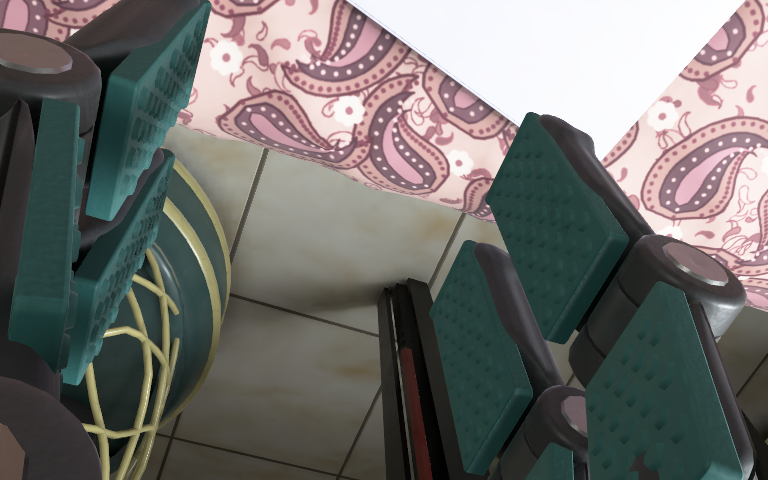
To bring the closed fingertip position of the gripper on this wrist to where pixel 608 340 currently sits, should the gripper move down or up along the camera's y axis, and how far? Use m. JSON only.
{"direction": "down", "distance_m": 0.018}

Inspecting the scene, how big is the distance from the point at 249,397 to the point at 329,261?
32.1 centimetres

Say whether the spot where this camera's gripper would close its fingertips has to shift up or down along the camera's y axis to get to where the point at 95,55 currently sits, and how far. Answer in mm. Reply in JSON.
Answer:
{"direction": "up", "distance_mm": 18}

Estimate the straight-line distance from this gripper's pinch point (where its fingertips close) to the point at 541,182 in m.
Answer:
0.04

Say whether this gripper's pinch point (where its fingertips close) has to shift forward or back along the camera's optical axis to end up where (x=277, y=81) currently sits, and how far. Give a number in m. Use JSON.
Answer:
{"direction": "forward", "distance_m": 0.319}

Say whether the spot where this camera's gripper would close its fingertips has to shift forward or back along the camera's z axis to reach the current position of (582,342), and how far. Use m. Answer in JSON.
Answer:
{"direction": "back", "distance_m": 0.025}

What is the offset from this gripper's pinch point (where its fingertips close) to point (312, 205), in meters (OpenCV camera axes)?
(-0.105, -0.050, 1.017)

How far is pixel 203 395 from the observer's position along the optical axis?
1.31 meters

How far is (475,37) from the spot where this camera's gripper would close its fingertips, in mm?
327

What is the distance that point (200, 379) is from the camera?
110.2 centimetres

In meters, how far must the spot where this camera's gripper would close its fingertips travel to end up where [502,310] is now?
0.04

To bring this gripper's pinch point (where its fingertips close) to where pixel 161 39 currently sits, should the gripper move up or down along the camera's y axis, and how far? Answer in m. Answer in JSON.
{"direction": "up", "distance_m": 0.023}

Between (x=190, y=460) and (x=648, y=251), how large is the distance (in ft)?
4.63

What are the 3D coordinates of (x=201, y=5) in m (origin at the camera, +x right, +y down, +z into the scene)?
(-0.030, -0.039, 0.119)

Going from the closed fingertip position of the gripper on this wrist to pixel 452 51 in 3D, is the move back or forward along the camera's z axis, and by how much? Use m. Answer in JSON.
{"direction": "forward", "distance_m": 0.302}

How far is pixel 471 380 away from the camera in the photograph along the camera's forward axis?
0.13 metres

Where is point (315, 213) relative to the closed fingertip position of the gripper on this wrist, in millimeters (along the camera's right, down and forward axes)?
(-101, -38, 1024)

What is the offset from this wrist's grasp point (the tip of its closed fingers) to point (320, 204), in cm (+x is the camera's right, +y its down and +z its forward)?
(-9.2, -5.2, 101.7)

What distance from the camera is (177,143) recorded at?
108.4 cm

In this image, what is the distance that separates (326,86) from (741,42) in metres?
0.26
